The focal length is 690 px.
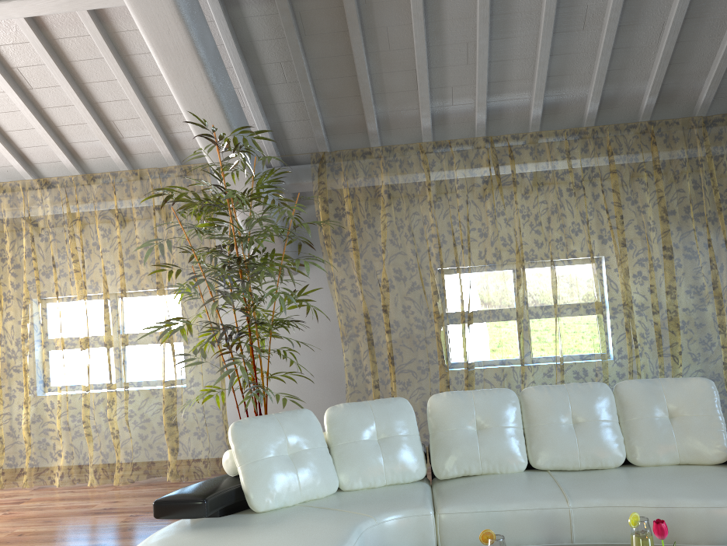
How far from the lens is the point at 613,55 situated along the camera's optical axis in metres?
4.91

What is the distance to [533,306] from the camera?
1092 cm

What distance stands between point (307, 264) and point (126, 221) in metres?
10.5

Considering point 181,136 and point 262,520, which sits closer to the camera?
point 262,520

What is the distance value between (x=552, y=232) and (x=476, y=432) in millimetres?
7998

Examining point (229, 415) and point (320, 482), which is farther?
point (229, 415)

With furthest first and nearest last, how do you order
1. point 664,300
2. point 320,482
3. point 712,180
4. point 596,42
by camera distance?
point 712,180 > point 664,300 > point 596,42 > point 320,482

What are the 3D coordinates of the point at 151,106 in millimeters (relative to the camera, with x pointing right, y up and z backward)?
(-1620, 1269, -5314)

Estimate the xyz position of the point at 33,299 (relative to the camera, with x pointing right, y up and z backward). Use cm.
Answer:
(-668, -54, -1404)

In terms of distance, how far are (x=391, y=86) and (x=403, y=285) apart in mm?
6686

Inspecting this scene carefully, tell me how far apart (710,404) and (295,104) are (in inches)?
139

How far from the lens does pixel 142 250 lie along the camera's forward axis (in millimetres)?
13450

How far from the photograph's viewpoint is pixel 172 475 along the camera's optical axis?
17903 mm

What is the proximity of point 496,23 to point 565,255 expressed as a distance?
6.76 m

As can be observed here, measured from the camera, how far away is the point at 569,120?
216 inches

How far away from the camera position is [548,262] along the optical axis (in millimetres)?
11003

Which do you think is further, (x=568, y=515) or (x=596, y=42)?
(x=596, y=42)

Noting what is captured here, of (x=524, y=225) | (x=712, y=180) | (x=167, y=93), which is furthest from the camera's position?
(x=712, y=180)

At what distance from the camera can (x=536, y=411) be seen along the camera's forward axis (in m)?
3.48

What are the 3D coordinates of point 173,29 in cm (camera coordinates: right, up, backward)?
(-108, 139, -396)

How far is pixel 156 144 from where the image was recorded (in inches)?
220

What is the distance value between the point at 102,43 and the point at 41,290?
1057 centimetres

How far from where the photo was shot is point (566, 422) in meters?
3.44
